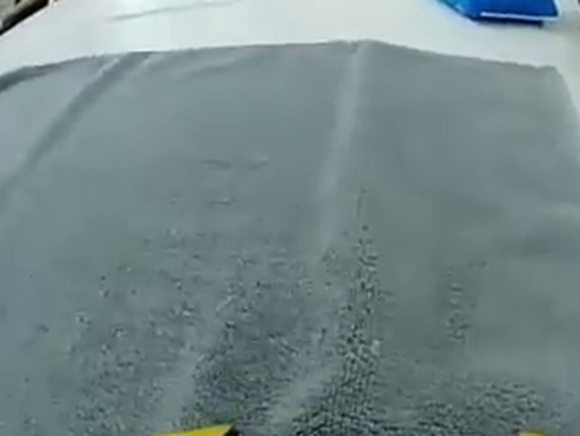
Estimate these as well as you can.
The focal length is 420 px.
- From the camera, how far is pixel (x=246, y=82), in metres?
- 0.284 metres or so.
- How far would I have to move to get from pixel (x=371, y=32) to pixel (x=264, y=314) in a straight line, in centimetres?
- About 28.2 centimetres, straight-line.
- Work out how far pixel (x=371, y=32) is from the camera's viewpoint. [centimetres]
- About 33.5 centimetres from the camera.
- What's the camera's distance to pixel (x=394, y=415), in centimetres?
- Pixel (x=394, y=415) sits about 11.5 centimetres away.
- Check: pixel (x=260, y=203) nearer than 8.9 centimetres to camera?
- No.
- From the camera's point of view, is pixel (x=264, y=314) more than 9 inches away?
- No.
